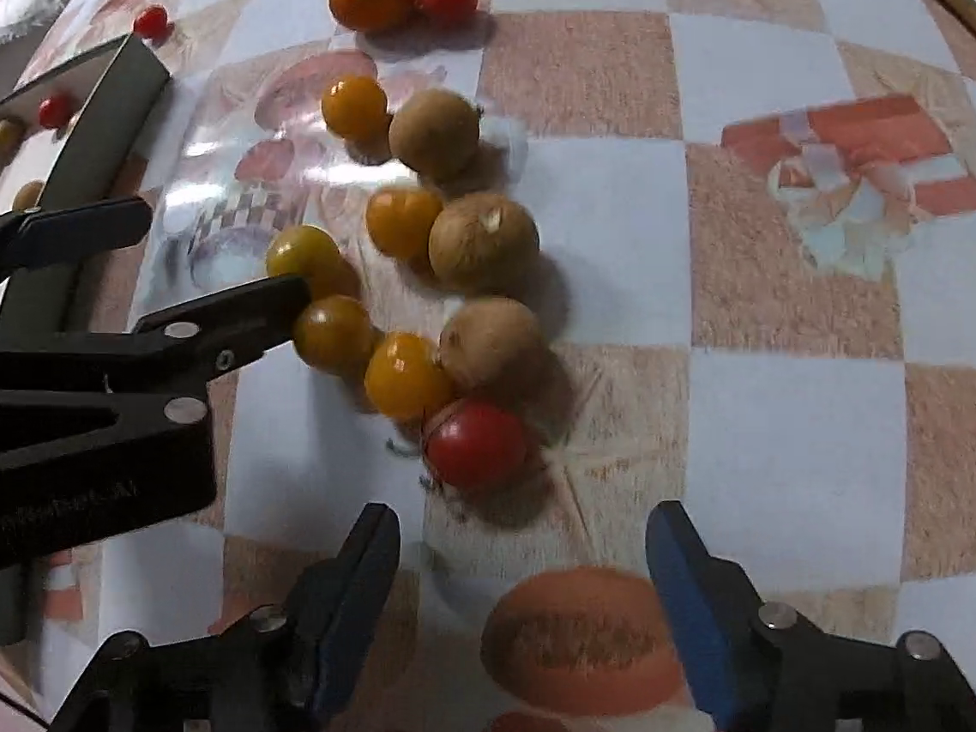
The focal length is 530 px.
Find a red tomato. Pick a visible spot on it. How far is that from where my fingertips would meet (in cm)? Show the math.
Where the fingertips would meet: at (525, 526), depth ≈ 12.9 cm
Red tomato: at (473, 440), depth ≈ 11.7 cm
Forward = object depth - fingertip depth = 11.7 - 12.9 = -1.2 cm
Right of the fingertips ≈ -1.2 cm
Down from the fingertips ≈ -2.3 cm
Distance = √(forward² + right² + down²) = √((-1.2)² + (-1.2)² + (-2.3)²) = 2.9 cm
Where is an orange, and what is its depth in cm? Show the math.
Location: (406, 386)
Edges: (385, 337), (423, 418)
Span in the image = √((423 - 385)² + (418 - 337)²) = 89 px
Real span ≈ 2.2 cm
Depth = focal length × real span / span in the image = 530 × 2.2 / 89 = 13.1 cm
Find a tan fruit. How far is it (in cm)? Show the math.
Location: (483, 238)
Edges: (429, 248), (538, 235)
Span in the image = √((538 - 429)² + (248 - 235)²) = 110 px
Real span ≈ 2.6 cm
Depth = focal length × real span / span in the image = 530 × 2.6 / 110 = 12.5 cm
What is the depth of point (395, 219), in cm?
12.9
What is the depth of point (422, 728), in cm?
11.8
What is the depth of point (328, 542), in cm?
13.3
